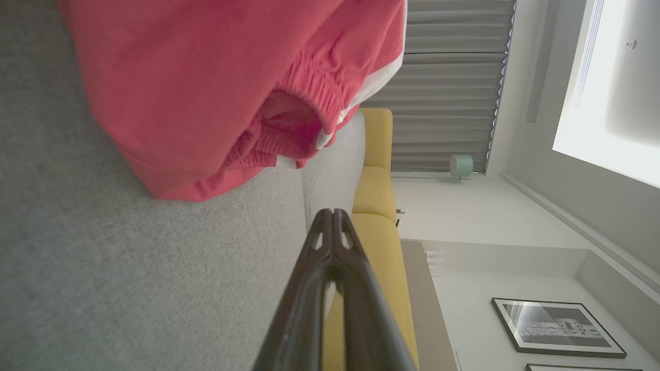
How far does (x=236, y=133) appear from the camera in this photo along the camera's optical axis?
0.307 feet

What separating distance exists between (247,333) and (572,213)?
3.160 m

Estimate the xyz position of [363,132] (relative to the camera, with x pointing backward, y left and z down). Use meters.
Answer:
(-2.409, -0.317, -0.619)

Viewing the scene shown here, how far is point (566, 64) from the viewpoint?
245.1 cm

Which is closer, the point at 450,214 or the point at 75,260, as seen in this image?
the point at 75,260

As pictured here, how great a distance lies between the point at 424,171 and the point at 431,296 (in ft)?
8.469

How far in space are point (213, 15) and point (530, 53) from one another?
4.164 meters

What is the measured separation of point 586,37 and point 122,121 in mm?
3486

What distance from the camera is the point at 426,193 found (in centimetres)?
295.7

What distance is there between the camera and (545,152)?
8.963ft

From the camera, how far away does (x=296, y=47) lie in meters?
0.083

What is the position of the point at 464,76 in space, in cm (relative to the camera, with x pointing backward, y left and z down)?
(-318.5, -172.3, -154.9)

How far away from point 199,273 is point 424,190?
3.112 meters

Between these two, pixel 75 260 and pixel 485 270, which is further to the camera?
pixel 485 270

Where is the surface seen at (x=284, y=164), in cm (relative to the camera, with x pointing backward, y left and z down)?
(-21.0, 3.8, -2.7)

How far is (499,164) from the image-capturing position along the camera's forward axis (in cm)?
350.2

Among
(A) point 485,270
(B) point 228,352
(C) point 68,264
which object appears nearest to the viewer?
(C) point 68,264

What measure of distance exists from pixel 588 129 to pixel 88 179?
3244mm

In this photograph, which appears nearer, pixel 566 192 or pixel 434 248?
pixel 434 248

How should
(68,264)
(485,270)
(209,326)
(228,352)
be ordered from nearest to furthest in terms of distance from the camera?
1. (68,264)
2. (209,326)
3. (228,352)
4. (485,270)

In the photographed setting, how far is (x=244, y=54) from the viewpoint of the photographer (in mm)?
82

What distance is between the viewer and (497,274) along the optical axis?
2015mm

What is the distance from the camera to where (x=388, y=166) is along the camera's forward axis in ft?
9.639
